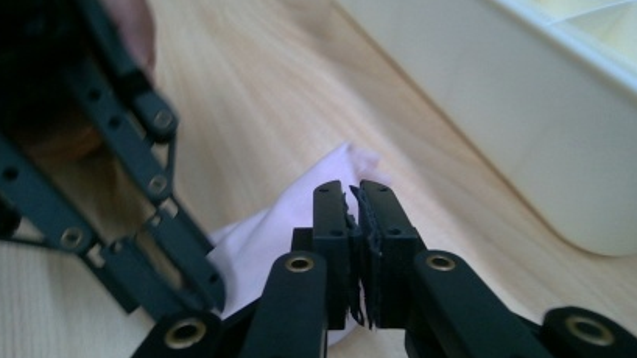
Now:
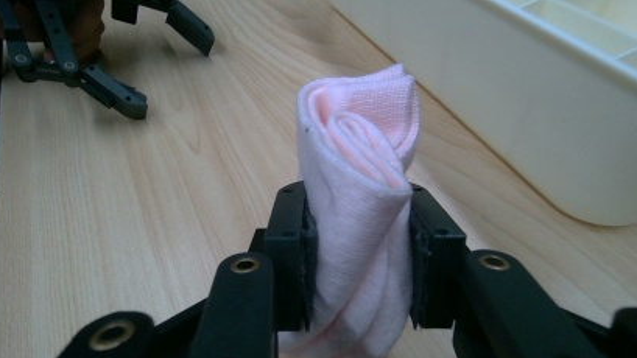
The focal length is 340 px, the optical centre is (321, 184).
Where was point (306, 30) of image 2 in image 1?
[304, 22]
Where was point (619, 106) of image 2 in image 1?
out of view
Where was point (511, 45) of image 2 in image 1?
[538, 65]
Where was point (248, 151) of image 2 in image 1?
[238, 144]
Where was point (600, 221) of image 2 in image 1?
[599, 251]
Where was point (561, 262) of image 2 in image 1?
[560, 289]
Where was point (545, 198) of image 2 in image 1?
[544, 222]
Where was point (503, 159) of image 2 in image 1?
[504, 179]
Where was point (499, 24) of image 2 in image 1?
[528, 41]
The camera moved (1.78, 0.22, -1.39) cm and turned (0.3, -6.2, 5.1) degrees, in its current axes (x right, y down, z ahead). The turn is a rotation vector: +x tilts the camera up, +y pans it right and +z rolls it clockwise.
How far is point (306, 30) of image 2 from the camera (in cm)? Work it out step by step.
Match in image 1: (304, 22)
Lens distortion: small
With the camera's turn undone = (304, 22) rotated by (-0.3, 6.2, -5.1) degrees = (327, 25)
Shift in x = 327 − 306 = 21 px
Pixels from centre = 327 − 321 = 6 px
Depth = (focal length × move right − pixels from centre × move ahead) / shift = (340 × 1.78 − 6 × (-1.39)) / 21 = (605.2 − (-8.34)) / 21 = 613.54 / 21 = 29.2 cm
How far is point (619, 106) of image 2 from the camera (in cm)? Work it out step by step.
Match in image 1: out of view, so can't triangulate
Depth ≈ 11.0 cm
